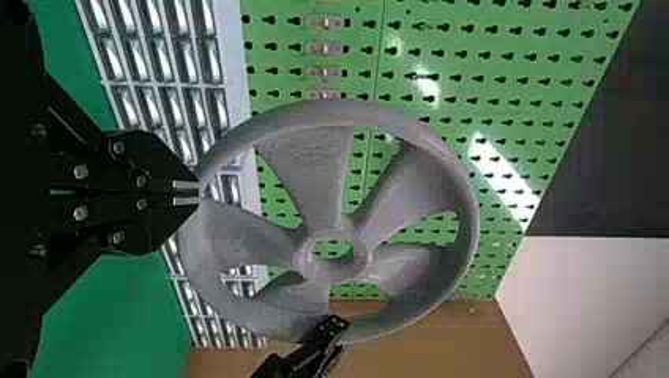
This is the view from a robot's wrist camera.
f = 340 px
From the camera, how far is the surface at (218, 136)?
The surface at (218, 136) is at a depth of 0.652 m.
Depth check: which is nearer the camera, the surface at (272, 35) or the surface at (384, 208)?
Between the surface at (384, 208) and the surface at (272, 35), the nearer to the camera turns out to be the surface at (384, 208).
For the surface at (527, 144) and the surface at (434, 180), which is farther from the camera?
Of the surface at (527, 144) and the surface at (434, 180), the one sitting further away is the surface at (527, 144).
